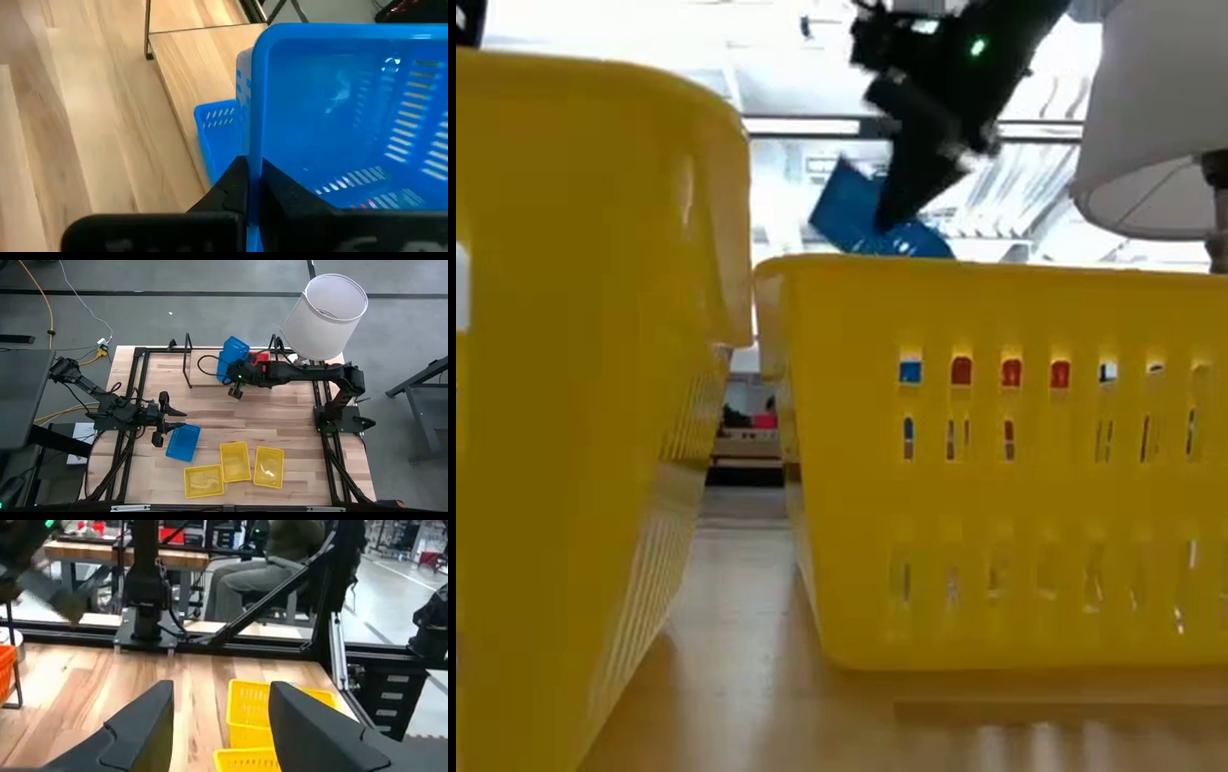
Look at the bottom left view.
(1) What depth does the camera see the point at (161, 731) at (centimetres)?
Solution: About 8.0 centimetres.
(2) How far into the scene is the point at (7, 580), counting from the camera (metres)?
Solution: 0.263 metres from the camera.
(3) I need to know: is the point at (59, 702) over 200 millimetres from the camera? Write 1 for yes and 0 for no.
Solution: 1
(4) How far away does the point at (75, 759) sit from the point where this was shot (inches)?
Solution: 2.3 inches from the camera.
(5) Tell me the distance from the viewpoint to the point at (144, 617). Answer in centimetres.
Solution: Somewhere near 72.5 centimetres.
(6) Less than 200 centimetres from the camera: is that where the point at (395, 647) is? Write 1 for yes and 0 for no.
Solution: 1
